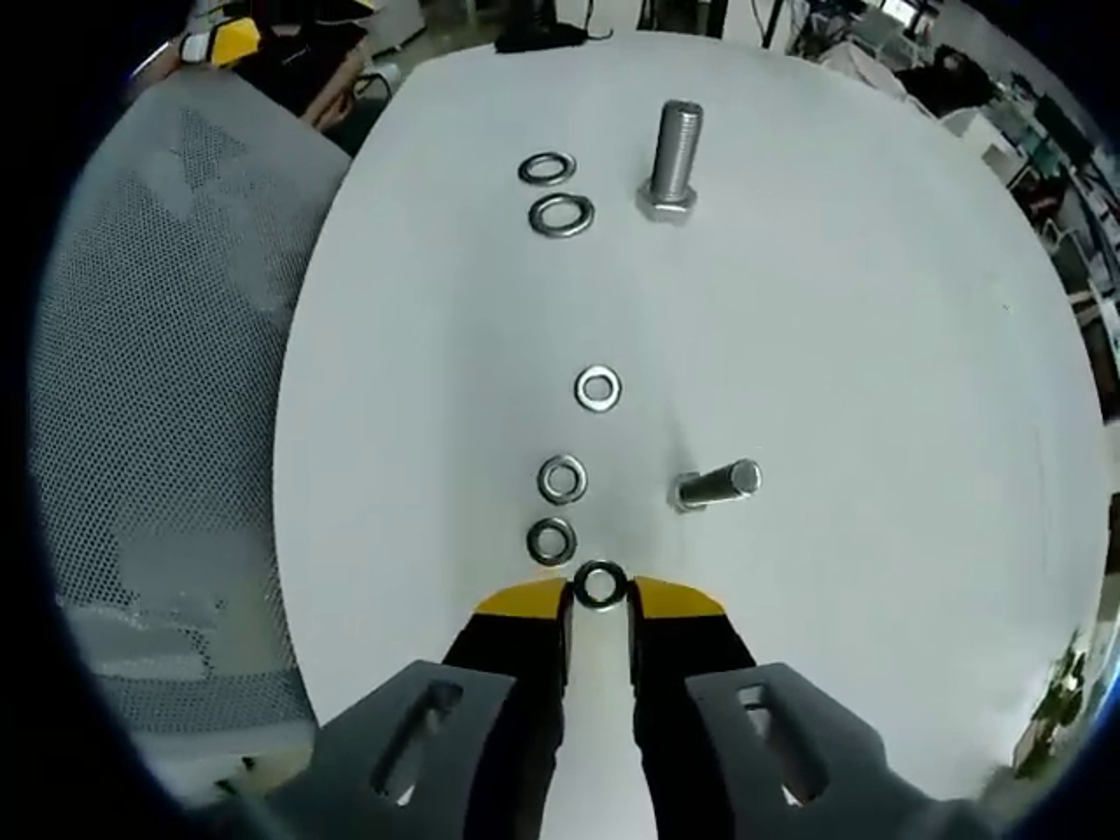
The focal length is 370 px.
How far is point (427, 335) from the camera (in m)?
0.165
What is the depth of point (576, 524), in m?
0.140
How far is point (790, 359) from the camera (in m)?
0.155
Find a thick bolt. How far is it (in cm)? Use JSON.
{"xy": [667, 200], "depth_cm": 16.8}
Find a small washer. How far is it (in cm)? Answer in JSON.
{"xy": [597, 403], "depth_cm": 15.2}
